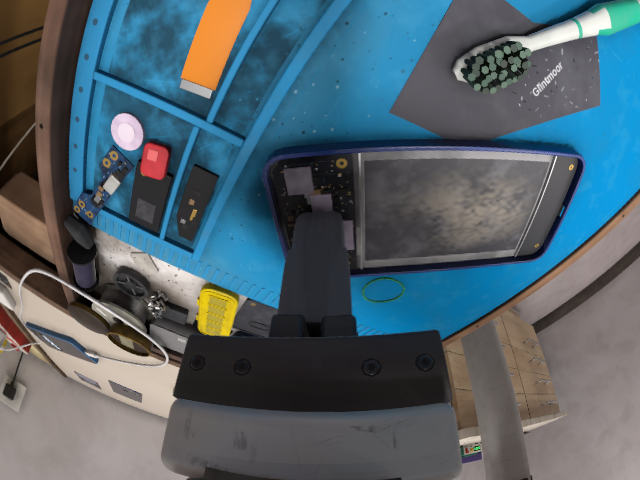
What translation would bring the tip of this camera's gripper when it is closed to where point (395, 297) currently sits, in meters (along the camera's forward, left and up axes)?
(0.050, -0.049, -0.044)

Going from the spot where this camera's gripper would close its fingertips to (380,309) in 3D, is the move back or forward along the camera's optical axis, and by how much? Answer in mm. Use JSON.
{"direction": "forward", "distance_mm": 60}

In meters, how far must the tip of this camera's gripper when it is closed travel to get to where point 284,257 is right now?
0.03

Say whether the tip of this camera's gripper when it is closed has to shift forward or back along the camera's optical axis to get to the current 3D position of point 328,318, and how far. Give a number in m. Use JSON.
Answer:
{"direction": "back", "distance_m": 0.048}

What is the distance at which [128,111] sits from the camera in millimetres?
96

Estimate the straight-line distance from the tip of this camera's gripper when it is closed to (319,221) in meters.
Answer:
0.01

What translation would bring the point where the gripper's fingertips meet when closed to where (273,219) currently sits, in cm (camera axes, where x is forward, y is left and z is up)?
(0.7, 2.3, 0.3)

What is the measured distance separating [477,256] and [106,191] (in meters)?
0.21

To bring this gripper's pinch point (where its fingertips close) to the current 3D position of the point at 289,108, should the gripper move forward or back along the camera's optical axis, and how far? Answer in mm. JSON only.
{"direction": "back", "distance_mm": 31}

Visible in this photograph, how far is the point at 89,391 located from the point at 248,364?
892 mm

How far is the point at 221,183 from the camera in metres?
0.12

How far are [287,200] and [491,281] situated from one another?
0.478 feet

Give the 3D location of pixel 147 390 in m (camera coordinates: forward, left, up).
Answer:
(0.382, 0.297, -0.260)

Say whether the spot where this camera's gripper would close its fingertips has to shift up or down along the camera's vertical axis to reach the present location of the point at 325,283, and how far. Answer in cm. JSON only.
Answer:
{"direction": "down", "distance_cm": 2.1}

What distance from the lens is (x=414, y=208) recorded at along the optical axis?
0.414ft

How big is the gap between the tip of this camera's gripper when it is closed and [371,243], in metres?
0.03

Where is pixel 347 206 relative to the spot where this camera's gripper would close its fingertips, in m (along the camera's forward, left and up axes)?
(-0.005, -0.012, 0.008)

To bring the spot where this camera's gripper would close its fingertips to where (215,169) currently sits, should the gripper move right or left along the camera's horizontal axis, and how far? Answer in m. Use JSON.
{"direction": "left", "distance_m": 0.047}

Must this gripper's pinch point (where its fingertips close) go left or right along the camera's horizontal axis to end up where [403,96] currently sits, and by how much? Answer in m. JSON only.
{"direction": "right", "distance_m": 0.031}

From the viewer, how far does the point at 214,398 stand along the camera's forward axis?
0.06 meters
